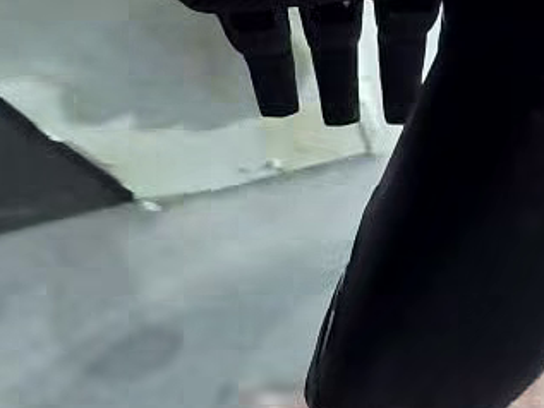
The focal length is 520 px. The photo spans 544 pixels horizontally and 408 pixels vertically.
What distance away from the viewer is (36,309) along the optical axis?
0.986 ft

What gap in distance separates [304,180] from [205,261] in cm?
6.5

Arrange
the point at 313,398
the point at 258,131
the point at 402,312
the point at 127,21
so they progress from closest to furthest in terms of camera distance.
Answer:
the point at 402,312
the point at 313,398
the point at 127,21
the point at 258,131

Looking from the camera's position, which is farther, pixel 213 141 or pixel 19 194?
pixel 19 194

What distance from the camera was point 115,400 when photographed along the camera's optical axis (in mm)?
264

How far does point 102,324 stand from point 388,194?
249 millimetres

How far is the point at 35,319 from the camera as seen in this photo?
298 mm

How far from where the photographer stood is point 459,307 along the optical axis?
0.06m

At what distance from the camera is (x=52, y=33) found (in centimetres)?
20.0

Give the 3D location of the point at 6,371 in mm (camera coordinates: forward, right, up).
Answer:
(290, -127, -81)

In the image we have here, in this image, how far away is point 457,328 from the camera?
60 mm

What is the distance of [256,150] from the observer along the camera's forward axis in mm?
266

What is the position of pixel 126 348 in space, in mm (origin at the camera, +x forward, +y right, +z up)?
(274, -68, -69)

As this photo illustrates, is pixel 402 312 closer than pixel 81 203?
Yes

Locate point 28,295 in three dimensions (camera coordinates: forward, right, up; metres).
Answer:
(0.306, -0.124, -0.047)

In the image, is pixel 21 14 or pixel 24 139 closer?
pixel 21 14

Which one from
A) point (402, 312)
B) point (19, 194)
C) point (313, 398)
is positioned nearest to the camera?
point (402, 312)

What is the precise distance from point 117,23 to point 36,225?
6.59 inches

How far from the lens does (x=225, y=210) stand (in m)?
0.29

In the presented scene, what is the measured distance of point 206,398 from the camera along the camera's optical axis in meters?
0.25

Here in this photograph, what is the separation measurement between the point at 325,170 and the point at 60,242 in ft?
0.49

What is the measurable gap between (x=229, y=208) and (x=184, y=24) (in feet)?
0.38
